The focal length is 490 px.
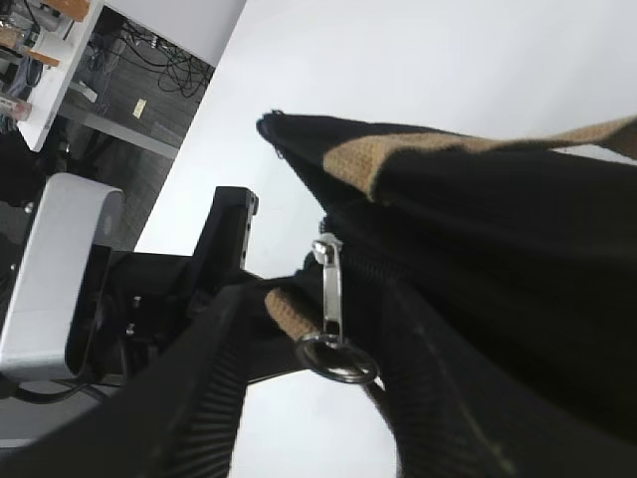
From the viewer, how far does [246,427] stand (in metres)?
0.404

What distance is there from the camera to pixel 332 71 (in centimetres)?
44.1

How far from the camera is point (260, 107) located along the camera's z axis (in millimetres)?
519

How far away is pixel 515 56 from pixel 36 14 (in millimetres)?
1645

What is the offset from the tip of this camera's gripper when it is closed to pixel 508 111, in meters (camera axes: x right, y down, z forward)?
(0.116, -0.093, 0.179)

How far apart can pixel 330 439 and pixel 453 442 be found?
0.956ft

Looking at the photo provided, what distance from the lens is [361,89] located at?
1.330ft

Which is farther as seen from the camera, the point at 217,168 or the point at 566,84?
the point at 217,168

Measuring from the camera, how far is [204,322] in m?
0.096

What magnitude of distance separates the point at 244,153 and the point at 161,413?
46.4 centimetres

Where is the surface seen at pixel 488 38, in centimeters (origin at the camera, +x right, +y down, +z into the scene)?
(11.1, -12.1, 32.6)

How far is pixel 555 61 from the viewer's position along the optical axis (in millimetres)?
286

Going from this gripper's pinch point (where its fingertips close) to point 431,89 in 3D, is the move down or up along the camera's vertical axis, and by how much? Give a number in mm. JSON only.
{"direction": "up", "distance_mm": 120}

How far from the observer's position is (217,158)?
55.9 cm

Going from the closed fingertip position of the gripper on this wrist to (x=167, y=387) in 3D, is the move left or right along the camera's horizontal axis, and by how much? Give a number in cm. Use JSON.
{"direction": "left", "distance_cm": 2.2}

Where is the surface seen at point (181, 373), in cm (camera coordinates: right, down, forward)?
(-2.2, 2.5, 7.9)

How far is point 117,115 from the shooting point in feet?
9.221

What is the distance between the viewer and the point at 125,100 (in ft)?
9.103

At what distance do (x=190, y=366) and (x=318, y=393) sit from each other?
11.48 inches

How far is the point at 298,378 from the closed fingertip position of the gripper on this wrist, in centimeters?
26.9

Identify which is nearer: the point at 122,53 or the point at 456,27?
the point at 456,27

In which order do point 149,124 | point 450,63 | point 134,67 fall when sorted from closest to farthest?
point 450,63 < point 149,124 < point 134,67

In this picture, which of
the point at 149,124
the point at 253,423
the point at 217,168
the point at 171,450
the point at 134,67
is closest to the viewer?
the point at 171,450

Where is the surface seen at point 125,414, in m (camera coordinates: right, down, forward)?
(-0.027, 0.027, 0.068)

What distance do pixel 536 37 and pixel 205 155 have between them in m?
0.392

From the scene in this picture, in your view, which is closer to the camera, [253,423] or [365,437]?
[365,437]

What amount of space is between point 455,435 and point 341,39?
422mm
